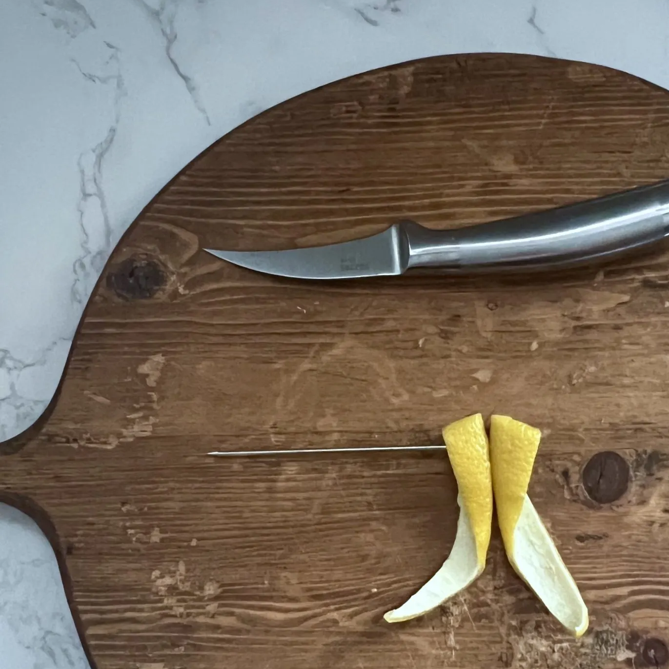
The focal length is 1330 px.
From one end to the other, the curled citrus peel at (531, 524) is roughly 9 cm.
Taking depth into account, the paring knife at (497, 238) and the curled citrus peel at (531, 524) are 11 cm apart.
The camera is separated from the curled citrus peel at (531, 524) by 48 cm.
